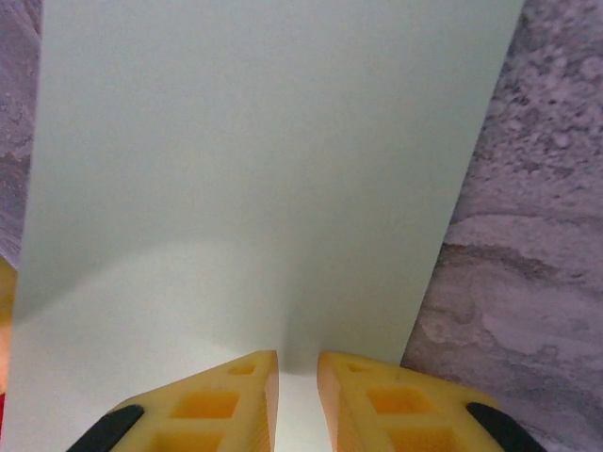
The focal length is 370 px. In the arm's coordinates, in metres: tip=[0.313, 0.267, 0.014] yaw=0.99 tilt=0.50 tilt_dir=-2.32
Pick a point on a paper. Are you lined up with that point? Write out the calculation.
Paper: at (264, 169)
Spot straight below the gripper: (306, 365)
Gap right in the picture ≈ -0.008 m
Gap up in the picture ≈ 0.050 m
Picture right, in the arm's axes = (cos(yaw), sin(yaw)) = (cos(0.99), sin(0.99)) = (0.549, 0.836)
Picture up, in the arm's axes = (-sin(yaw), cos(yaw)) = (-0.836, 0.549)
Move = gap right × picture right + gap up × picture up = -0.008 × (0.549, 0.836) + 0.050 × (-0.836, 0.549) = (-0.046, 0.021) m
Goal = tip + move = (0.313, 0.267) + (-0.046, 0.021) = (0.267, 0.288) m
Length of the move = √((-0.046)² + 0.021²) = 0.051 m
Lined up (within 0.02 m)? 0.051 ≥ 0.02, so no
